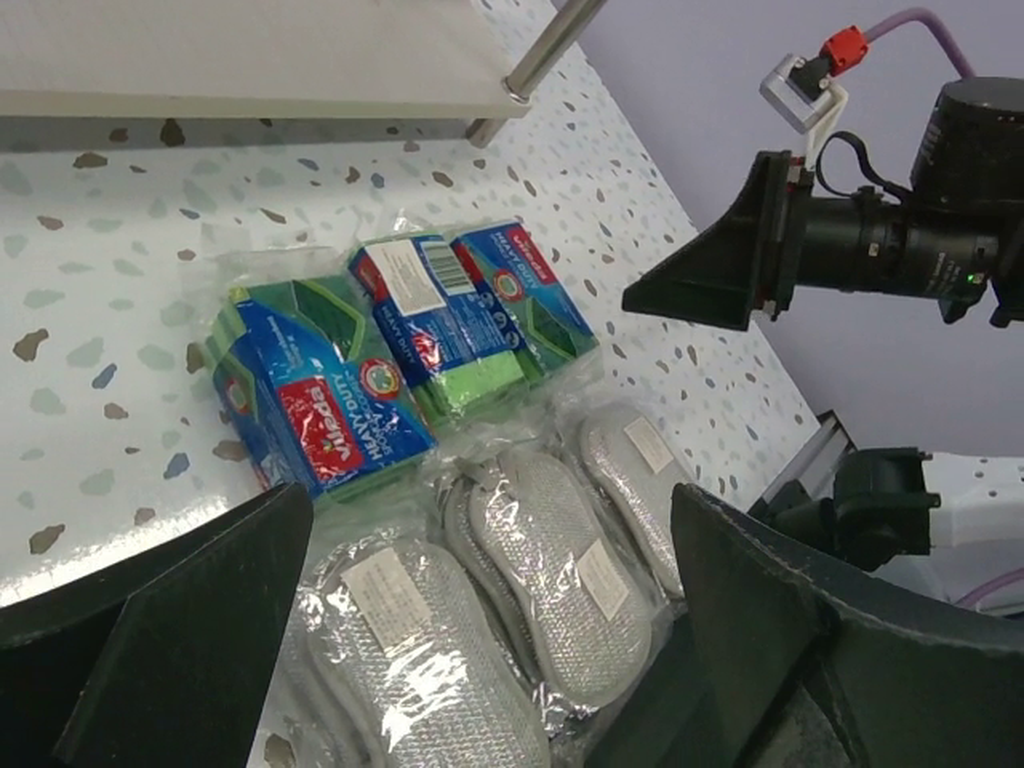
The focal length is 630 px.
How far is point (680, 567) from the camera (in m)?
0.138
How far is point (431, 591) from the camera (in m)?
0.310
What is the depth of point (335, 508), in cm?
31.3
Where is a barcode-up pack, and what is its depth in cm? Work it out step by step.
Position in the image: (456, 360)
Endpoints: (391, 239), (482, 408)
Size in the image = √((482 - 391)² + (408 - 239)²) = 192 px
Actual size ≈ 11.9 cm
Depth = focal length · actual size / size in the image = 630 · 11.9 / 192 = 39.0 cm
